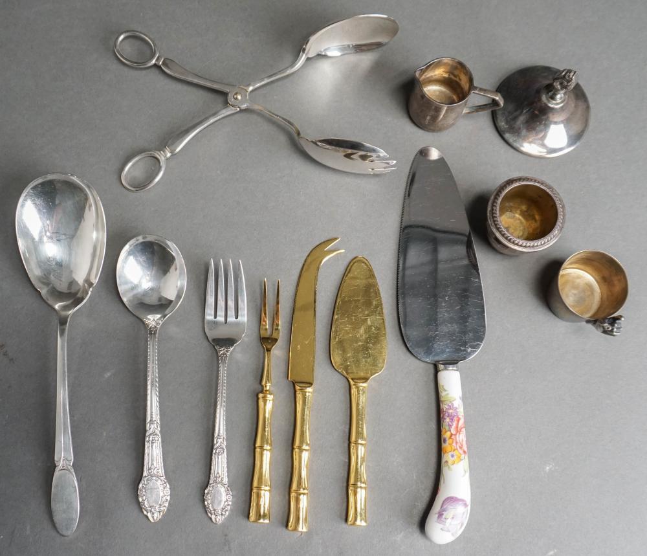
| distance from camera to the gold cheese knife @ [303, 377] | 0.535 m |
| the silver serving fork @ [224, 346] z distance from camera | 0.536 m |
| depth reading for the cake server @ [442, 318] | 0.550 m |
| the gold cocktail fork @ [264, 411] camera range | 0.526 m |
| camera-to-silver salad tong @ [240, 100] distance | 0.572 m |
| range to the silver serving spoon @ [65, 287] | 0.534 m |
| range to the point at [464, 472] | 0.521 m |
